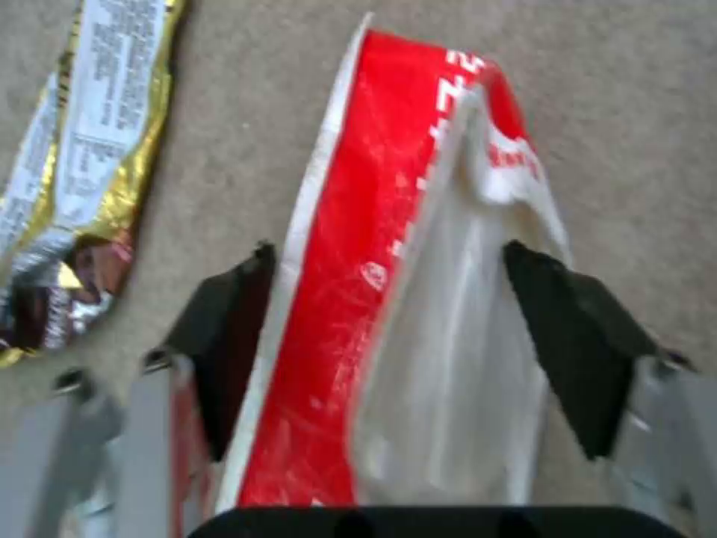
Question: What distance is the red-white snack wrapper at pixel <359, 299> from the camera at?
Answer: ~13.0 centimetres

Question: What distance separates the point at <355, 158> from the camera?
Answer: ~13.9 centimetres

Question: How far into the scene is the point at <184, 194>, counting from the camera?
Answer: ~16.4 centimetres

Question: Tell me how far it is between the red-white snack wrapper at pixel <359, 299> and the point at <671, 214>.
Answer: ~11.7 centimetres

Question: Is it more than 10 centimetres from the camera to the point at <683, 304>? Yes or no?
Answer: yes

